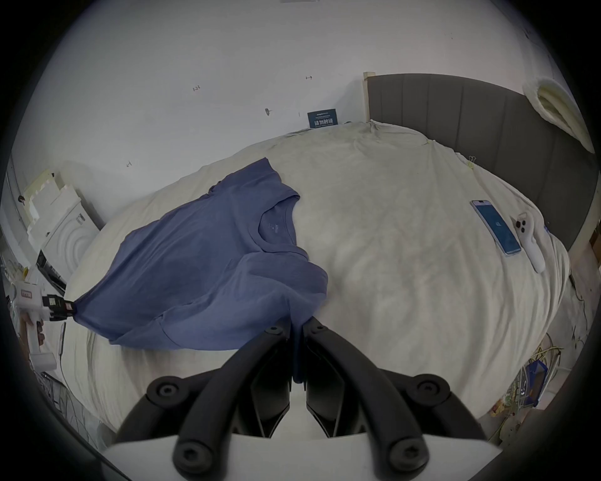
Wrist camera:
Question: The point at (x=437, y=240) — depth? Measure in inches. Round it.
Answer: 9 inches

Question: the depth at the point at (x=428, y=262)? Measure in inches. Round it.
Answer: 9 inches

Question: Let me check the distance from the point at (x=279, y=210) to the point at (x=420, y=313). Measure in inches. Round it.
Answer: 12 inches

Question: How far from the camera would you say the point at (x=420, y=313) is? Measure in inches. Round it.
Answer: 7 inches

